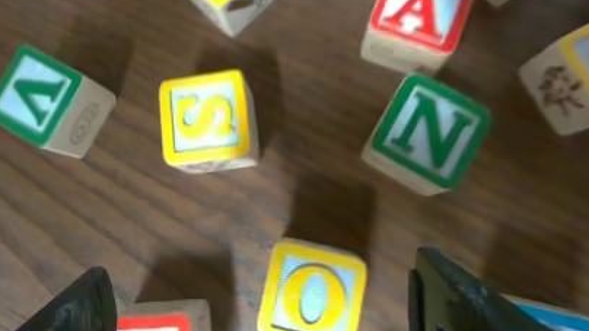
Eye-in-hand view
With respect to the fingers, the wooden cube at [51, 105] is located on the left.
